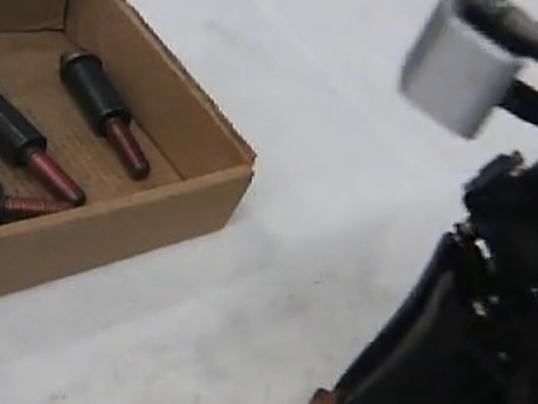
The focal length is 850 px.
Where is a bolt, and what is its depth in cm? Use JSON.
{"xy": [83, 75], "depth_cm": 39.8}
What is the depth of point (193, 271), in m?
0.374
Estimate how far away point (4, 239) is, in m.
0.297
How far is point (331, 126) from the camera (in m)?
0.487
